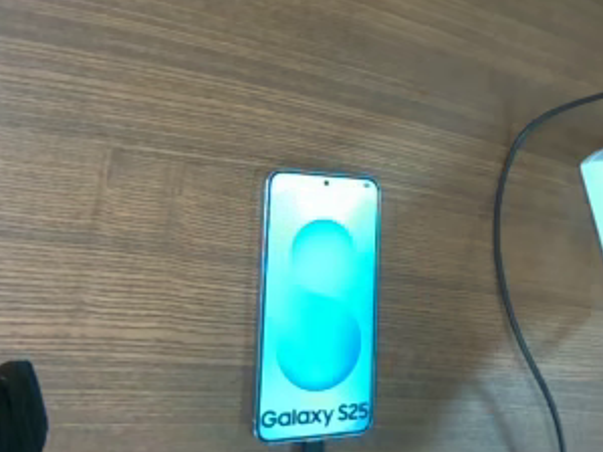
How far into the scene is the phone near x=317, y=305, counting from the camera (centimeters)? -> 36.6 cm
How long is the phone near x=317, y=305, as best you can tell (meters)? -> 0.145 m
